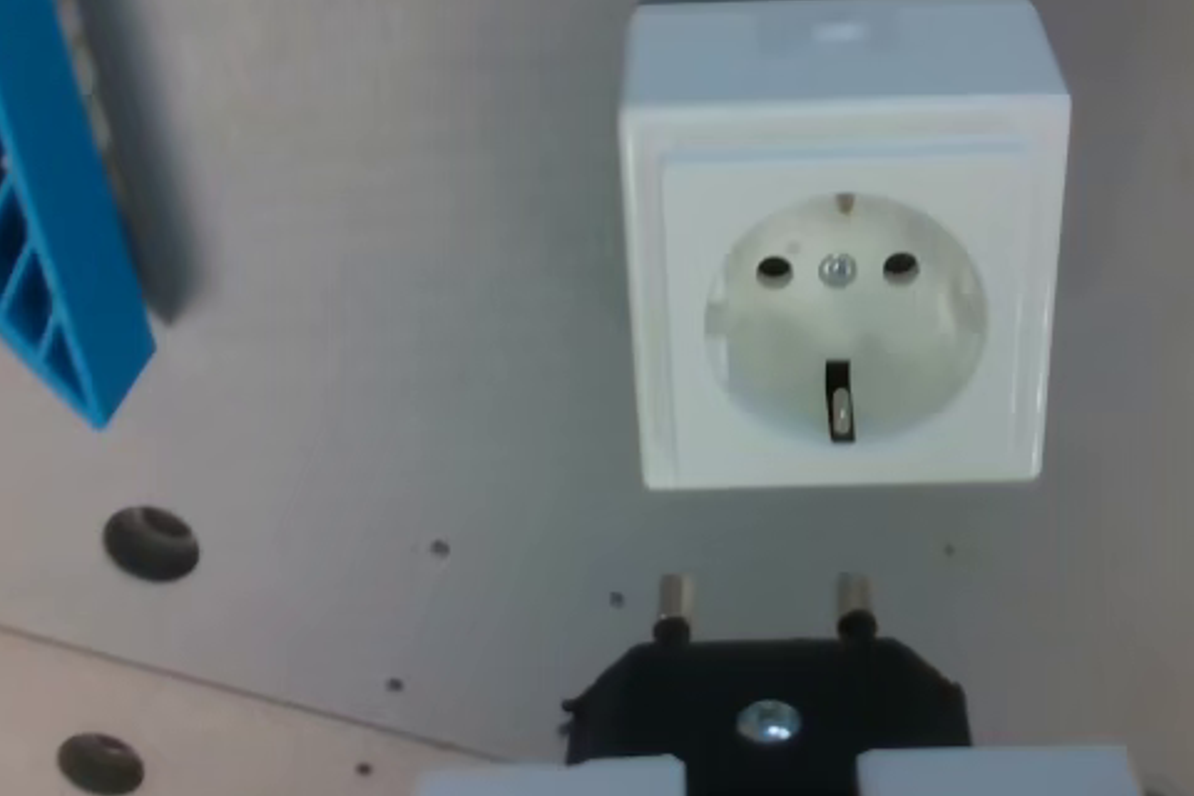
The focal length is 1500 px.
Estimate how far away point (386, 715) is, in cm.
31.5
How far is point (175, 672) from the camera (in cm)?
31.0
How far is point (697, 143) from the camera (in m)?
0.201
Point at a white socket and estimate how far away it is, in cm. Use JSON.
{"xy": [846, 162], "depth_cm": 20.1}
